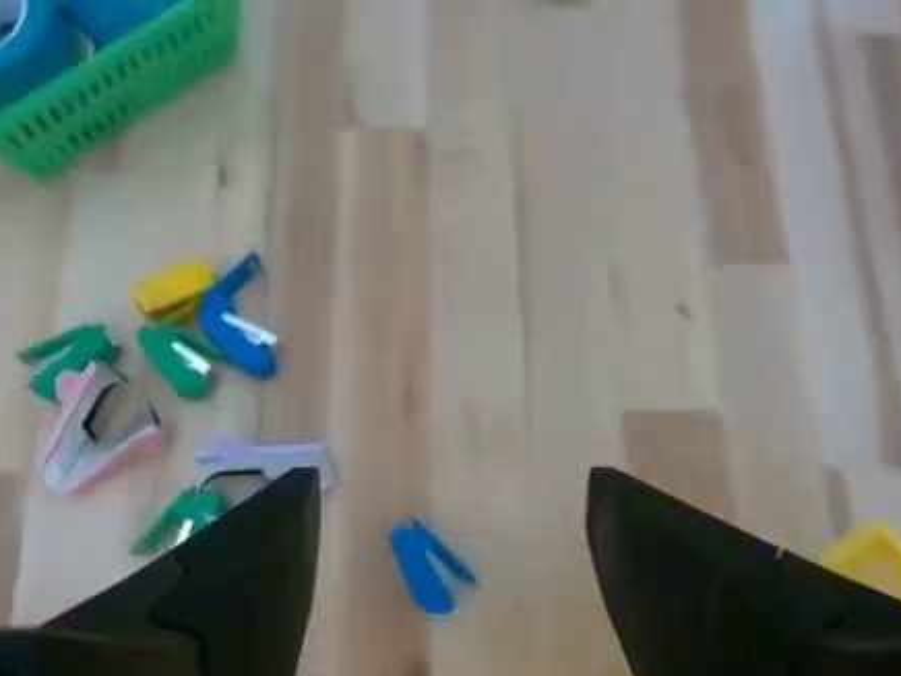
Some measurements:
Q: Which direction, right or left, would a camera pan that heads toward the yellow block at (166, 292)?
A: Left
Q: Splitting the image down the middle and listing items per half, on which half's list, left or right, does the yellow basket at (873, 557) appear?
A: Right
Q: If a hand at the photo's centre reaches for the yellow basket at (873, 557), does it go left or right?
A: Right
